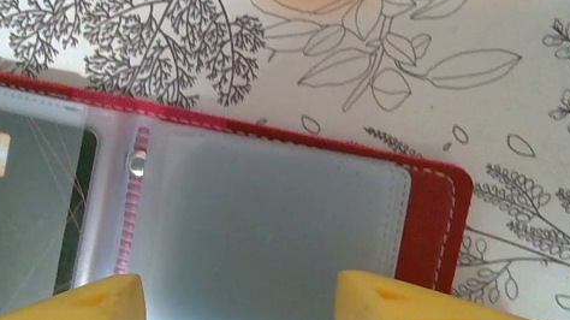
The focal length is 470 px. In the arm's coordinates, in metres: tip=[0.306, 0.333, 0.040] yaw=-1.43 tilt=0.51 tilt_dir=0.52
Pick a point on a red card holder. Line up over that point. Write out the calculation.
Red card holder: pixel (440, 187)
Spot straight below the gripper: (259, 260)
Error right in the picture ≈ 0.043 m
Error up in the picture ≈ 0.018 m
Picture right, in the arm's axes = (cos(yaw), sin(yaw)) = (cos(-1.43), sin(-1.43)) = (0.140, -0.990)
Picture up, in the arm's axes = (-sin(yaw), cos(yaw)) = (0.990, 0.140)
Move = error right · picture right + error up · picture up = 0.043 · (0.140, -0.990) + 0.018 · (0.990, 0.140) = (0.024, -0.040) m
Goal = tip + move = (0.306, 0.333) + (0.024, -0.040) = (0.330, 0.293) m
Distance to move = √(0.024² + (-0.040)²) = 0.047 m
Lined up before moving (within 0.02 m)? 0.047 ≥ 0.02, so no
